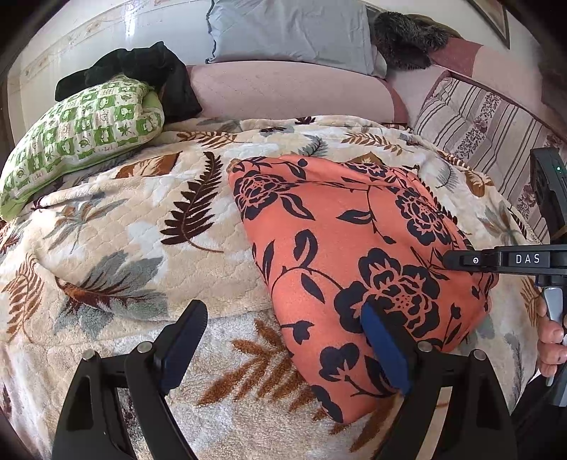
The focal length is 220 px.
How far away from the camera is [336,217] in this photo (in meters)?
0.158

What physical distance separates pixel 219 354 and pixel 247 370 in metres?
0.023

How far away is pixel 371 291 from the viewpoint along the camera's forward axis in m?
0.124

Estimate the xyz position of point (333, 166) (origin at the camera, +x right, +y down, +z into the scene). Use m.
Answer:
(0.061, -0.093, 0.245)

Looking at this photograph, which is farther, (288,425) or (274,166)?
(274,166)

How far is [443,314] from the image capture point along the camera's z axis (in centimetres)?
10.9

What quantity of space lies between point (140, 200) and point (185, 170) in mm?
97

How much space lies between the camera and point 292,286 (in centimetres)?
13.0

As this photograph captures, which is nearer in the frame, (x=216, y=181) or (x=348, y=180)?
(x=348, y=180)

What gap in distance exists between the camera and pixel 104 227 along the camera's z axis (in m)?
0.215

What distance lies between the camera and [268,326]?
154 millimetres

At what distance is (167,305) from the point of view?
0.150 meters

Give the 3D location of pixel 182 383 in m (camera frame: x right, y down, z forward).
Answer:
(-0.068, 0.096, 0.115)

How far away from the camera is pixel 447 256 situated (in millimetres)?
157

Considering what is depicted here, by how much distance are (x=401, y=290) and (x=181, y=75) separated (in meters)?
0.626

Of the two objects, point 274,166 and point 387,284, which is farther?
point 274,166

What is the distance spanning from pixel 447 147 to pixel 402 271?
0.648 meters
